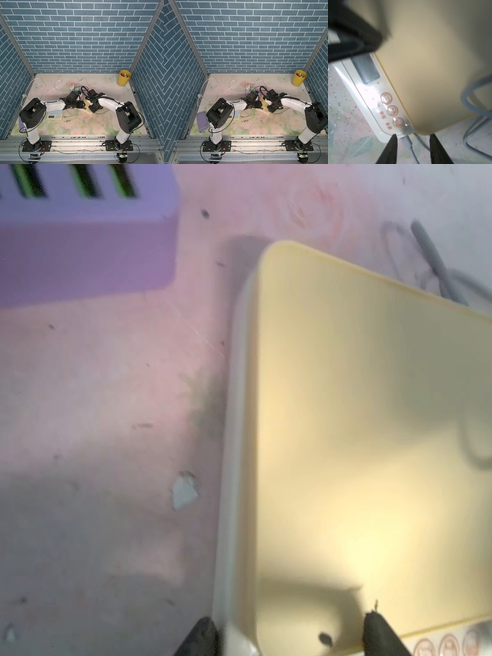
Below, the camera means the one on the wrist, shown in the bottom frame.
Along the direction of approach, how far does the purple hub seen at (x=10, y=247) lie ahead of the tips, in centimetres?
2.5
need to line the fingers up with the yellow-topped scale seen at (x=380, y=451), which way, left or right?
right
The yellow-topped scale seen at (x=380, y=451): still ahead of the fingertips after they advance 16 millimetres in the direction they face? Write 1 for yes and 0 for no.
1
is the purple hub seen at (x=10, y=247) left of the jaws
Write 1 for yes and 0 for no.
1
